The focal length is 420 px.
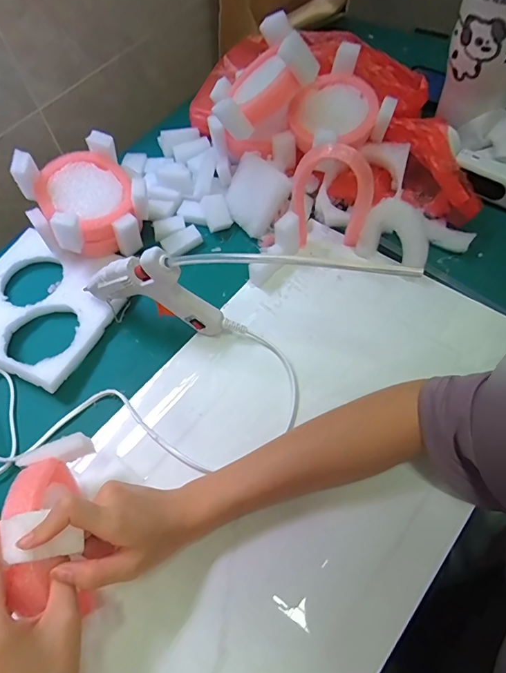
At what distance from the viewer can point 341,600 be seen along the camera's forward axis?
0.32 metres

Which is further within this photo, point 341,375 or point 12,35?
point 12,35

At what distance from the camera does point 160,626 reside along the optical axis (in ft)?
1.01

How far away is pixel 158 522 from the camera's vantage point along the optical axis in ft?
0.95

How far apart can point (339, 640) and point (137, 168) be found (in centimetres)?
58.6

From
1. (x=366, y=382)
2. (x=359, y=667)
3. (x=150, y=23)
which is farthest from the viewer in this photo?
(x=150, y=23)

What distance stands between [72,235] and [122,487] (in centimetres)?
27.8

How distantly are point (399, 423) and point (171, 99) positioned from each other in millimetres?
738

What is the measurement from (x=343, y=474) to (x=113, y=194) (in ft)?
1.27

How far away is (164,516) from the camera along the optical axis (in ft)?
0.97

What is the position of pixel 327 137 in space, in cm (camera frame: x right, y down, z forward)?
(7.8, -20.8, 45.2)

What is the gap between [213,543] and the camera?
1.112 ft

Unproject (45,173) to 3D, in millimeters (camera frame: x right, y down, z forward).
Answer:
(-232, -182, 470)

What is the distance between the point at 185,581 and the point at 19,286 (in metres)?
0.40

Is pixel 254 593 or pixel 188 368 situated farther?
pixel 188 368

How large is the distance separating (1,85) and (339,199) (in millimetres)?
478

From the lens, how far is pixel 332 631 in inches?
12.17

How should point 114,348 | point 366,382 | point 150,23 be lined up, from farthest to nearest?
point 150,23
point 114,348
point 366,382

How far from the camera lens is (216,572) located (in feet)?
1.08

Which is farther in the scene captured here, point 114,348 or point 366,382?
point 114,348

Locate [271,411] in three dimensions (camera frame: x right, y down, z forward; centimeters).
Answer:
(1.7, 7.2, 39.4)

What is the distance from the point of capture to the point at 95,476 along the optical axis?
0.37 metres

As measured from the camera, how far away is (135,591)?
320 mm
